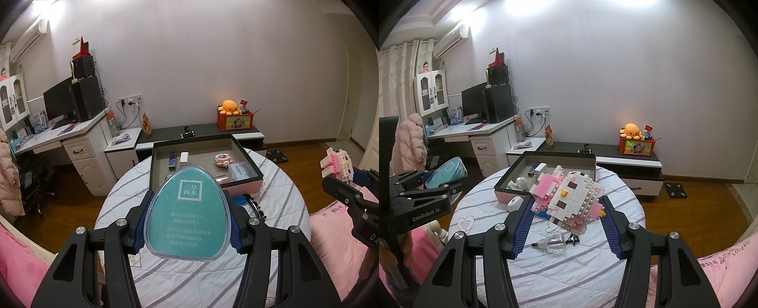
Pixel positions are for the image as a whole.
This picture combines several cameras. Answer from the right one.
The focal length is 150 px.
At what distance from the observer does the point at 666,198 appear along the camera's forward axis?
1.23 m

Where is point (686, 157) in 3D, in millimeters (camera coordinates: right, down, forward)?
(1442, -63, 1297)

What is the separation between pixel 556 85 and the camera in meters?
1.31

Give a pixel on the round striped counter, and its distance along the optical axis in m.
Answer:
[544,267], 0.232 m

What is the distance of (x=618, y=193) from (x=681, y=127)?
55.51 inches

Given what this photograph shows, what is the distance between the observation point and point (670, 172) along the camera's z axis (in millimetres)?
1444

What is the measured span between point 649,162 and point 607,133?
53.1cm

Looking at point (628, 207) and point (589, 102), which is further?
point (589, 102)

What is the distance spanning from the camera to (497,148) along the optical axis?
1250 mm

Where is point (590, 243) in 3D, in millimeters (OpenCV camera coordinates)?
(55, 176, 277)

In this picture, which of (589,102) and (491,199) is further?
(589,102)

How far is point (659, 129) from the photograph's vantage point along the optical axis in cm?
126.8

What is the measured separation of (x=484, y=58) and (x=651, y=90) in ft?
6.35

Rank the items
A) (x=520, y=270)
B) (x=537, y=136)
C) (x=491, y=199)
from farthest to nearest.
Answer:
(x=537, y=136) → (x=491, y=199) → (x=520, y=270)

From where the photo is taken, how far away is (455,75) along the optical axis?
1435 mm

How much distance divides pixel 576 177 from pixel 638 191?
1.33m

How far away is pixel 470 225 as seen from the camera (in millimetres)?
313

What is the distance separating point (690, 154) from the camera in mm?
1262
